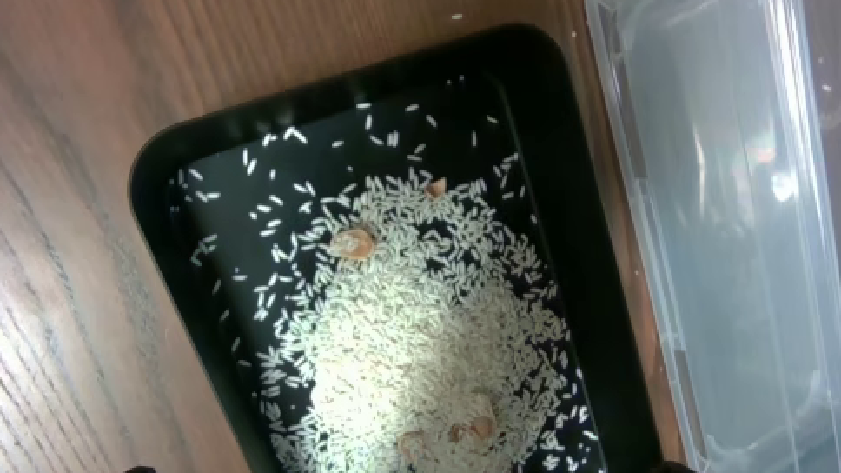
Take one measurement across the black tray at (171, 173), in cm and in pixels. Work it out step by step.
Real size: about 19.6 cm
Opposite edges: (225, 409), (621, 290)
Size in the image = sqrt((621 - 225)^2 + (409 - 290)^2) = 413 px
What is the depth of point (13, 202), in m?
0.22
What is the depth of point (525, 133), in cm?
28.0
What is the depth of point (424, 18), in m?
0.26
